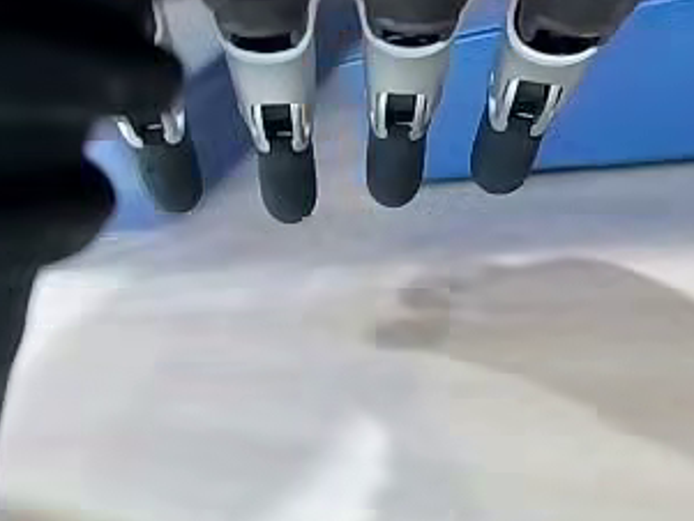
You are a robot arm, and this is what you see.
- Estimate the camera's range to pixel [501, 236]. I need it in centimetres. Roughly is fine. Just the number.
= 26
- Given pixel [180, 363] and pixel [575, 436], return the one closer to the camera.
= pixel [575, 436]
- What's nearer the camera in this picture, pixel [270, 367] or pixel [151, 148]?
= pixel [151, 148]
